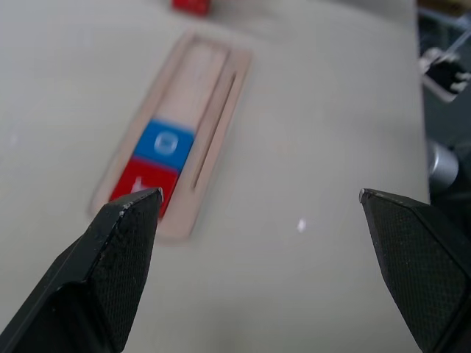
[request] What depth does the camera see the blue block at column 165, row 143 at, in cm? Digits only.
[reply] 18.5
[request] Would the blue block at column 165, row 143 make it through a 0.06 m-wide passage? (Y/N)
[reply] Y.
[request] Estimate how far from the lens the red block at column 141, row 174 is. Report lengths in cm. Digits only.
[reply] 17.2
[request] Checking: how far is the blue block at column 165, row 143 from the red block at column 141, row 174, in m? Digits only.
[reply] 0.027
